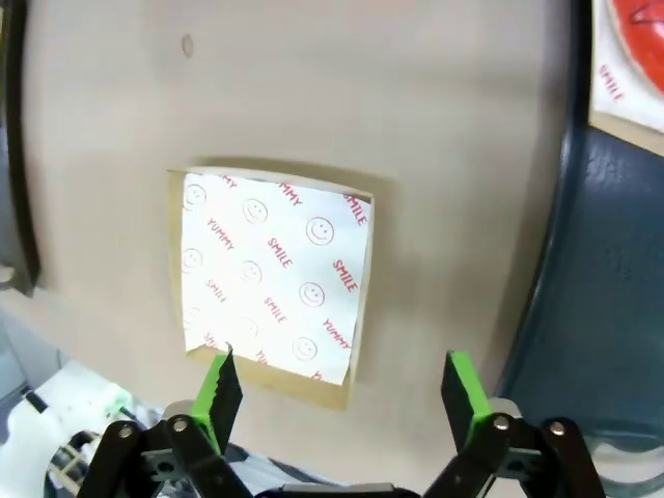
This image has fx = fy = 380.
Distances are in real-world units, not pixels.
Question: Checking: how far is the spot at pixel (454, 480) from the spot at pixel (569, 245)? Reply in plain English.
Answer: The spot at pixel (454, 480) and the spot at pixel (569, 245) sit about 15.2 cm from each other.

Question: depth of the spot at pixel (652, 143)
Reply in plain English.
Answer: The depth of the spot at pixel (652, 143) is 11.7 cm.

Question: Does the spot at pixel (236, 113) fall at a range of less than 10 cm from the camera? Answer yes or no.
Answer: No

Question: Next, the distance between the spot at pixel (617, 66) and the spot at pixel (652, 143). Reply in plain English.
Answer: The real-world distance between the spot at pixel (617, 66) and the spot at pixel (652, 143) is approximately 3.7 cm.

